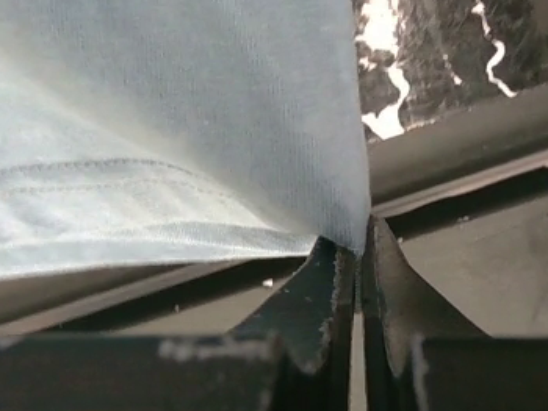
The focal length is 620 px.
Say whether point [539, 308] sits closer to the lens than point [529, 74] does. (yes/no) no
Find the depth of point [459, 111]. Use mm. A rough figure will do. 178
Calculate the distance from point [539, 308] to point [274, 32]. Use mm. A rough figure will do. 166
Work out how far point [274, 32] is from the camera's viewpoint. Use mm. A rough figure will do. 149
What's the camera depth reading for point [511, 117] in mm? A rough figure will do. 196
